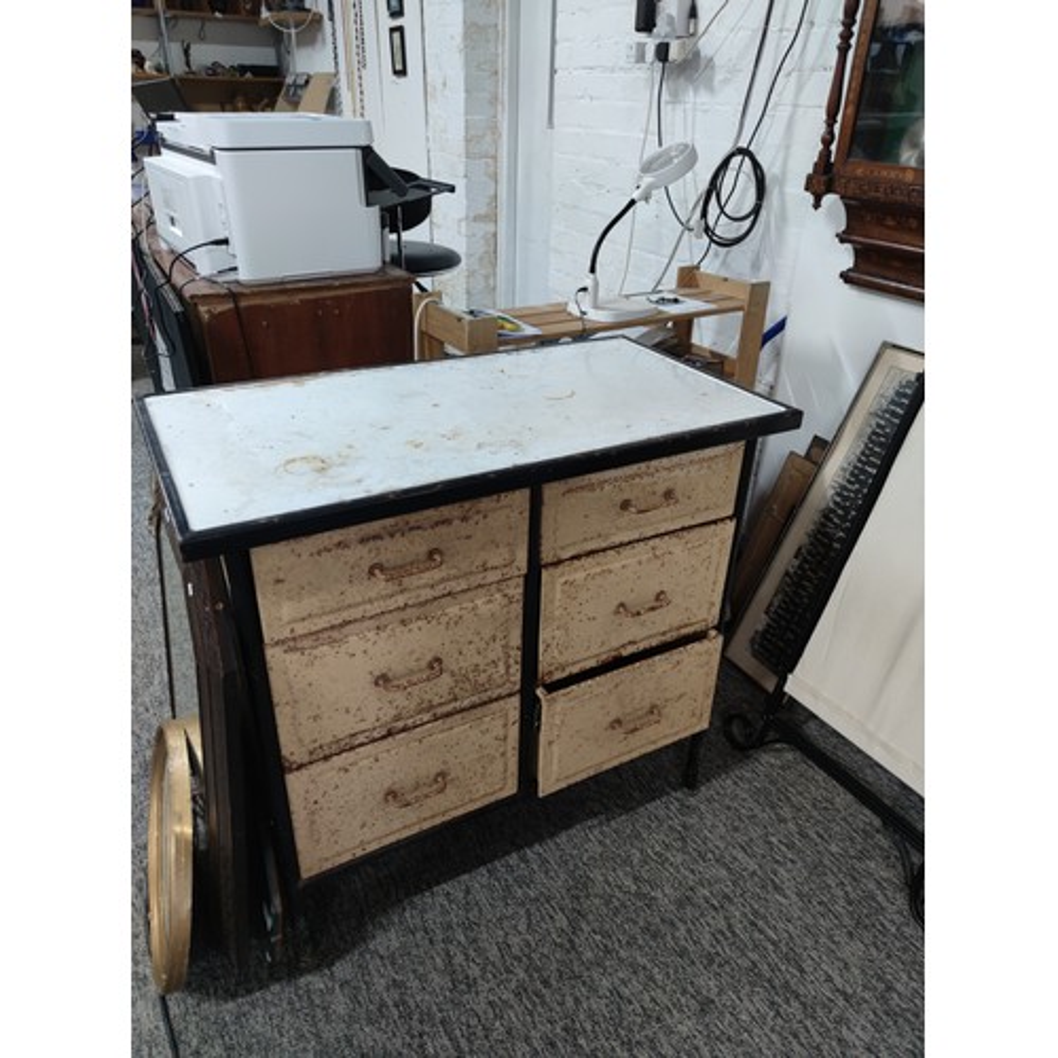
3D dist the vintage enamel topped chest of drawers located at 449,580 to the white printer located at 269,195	0.86 metres
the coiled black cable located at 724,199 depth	2.39 metres
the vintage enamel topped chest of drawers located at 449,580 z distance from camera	1.46 metres
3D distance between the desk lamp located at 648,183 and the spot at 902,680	1.04 metres
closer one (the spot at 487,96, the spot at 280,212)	The spot at 280,212
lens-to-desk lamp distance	2.01 metres
